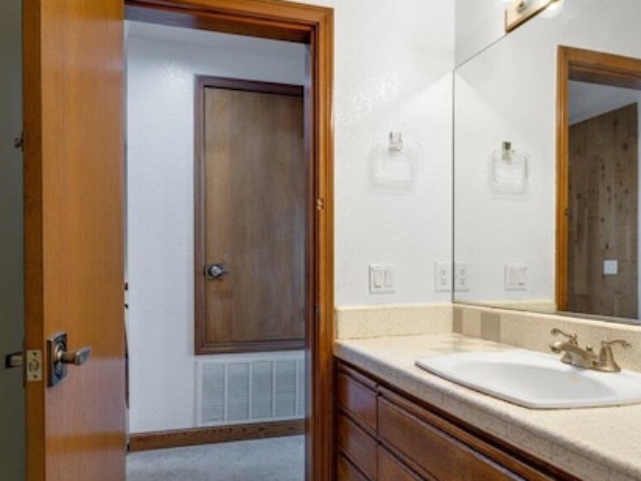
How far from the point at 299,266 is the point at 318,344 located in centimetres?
123

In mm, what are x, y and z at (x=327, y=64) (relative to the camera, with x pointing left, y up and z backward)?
(-20, 707, -1824)

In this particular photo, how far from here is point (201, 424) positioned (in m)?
2.61

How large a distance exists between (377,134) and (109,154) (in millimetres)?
1083

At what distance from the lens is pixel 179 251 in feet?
8.70

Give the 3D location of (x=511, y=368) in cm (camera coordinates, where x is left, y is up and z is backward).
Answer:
(-59, -40, -136)

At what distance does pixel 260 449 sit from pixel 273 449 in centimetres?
8

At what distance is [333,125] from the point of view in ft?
6.00

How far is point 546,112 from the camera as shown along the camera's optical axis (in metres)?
1.68

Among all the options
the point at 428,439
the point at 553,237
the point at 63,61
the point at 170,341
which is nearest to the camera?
the point at 63,61

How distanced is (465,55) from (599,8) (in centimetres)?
58

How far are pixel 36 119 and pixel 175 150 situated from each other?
193cm

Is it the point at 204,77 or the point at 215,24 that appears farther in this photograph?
the point at 204,77

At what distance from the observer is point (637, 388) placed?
1045 mm

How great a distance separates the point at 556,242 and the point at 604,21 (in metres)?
0.71

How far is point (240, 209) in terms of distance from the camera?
282 cm

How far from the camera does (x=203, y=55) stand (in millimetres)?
2774

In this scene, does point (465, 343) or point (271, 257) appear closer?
point (465, 343)

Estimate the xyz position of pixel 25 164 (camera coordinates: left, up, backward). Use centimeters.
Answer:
(56, 14, -79)

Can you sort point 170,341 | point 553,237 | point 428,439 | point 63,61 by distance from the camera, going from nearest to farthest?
1. point 63,61
2. point 428,439
3. point 553,237
4. point 170,341

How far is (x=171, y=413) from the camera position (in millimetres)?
2557

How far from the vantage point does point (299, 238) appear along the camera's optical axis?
296 cm

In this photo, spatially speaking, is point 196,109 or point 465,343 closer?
point 465,343
